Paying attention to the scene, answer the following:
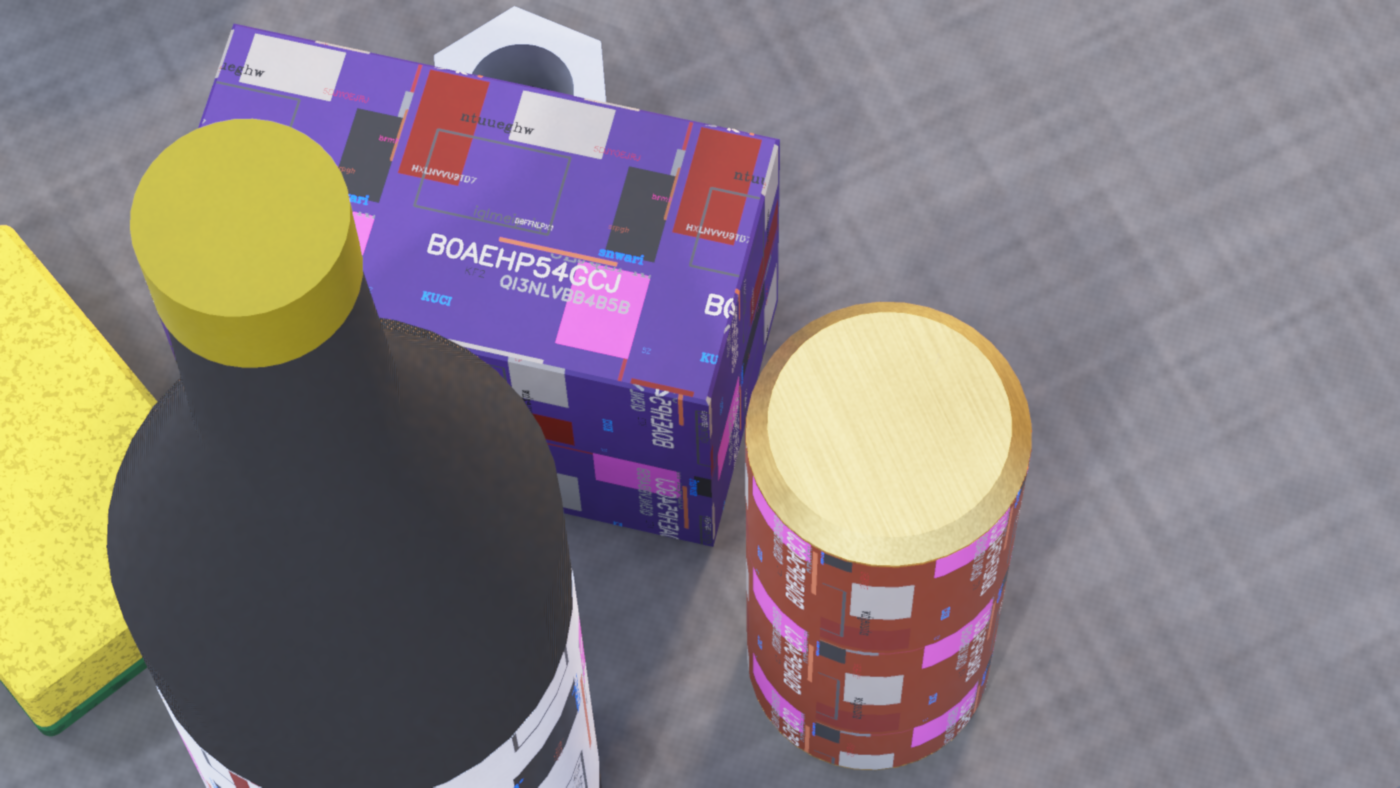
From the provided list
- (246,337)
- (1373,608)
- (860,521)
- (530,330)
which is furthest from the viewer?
(1373,608)

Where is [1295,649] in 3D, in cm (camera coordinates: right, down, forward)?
(13.1, 5.6, 76.3)

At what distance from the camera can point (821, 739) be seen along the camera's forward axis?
736 mm

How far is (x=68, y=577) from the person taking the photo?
2.436ft

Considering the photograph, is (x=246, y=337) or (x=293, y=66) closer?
(x=246, y=337)

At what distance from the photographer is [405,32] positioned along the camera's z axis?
827 millimetres

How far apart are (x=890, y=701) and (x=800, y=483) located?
8.6cm

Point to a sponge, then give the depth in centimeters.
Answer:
(59,496), 75.0 centimeters

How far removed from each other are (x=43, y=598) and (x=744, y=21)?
218mm

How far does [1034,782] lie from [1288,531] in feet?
0.270

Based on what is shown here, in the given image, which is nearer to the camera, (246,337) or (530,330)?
(246,337)

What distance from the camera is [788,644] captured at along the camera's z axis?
695 mm

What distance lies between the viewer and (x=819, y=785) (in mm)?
752

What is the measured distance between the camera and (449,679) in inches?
22.11

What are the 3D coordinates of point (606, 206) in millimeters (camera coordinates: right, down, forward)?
(-19, -39, 717)

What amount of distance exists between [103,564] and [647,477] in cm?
11.8

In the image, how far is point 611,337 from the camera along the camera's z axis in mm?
705

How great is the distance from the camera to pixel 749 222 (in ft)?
2.346
